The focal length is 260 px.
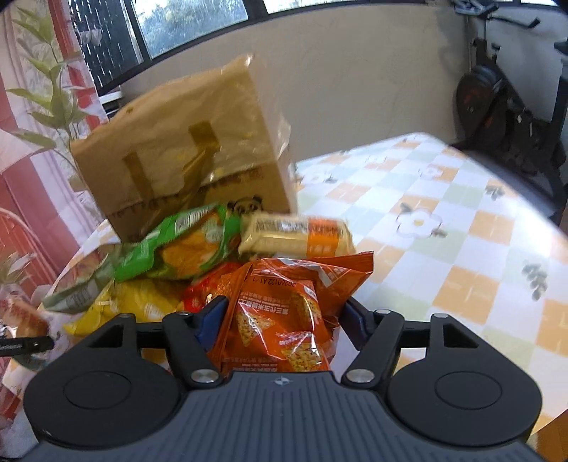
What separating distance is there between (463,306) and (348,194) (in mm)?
246

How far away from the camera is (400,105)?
144.0 centimetres

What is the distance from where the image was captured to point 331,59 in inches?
50.31

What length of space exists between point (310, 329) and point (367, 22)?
66.97 inches

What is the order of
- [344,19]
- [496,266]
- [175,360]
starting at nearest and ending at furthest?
[175,360], [496,266], [344,19]

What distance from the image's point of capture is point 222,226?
9.40 inches

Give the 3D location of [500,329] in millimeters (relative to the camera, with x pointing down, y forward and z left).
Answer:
(80, 154, -180)

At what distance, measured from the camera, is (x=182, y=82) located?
9.58 inches

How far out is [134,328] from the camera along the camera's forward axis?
2.96 inches

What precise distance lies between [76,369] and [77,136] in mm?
901

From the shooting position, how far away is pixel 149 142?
284 mm

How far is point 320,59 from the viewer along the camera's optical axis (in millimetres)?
1274

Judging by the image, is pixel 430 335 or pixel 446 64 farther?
pixel 446 64

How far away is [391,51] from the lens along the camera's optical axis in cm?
123.4

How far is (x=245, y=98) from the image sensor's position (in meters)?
0.25

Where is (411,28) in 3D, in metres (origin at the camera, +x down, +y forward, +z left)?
(-1.262, 1.133, -0.802)

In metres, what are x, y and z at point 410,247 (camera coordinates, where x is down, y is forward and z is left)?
(0.016, 0.267, -0.140)

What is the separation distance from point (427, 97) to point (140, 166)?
5.792 feet

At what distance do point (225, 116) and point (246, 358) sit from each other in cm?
24.4

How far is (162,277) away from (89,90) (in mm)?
895

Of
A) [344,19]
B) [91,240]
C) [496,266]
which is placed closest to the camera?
[496,266]

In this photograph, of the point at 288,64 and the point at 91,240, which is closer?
the point at 91,240
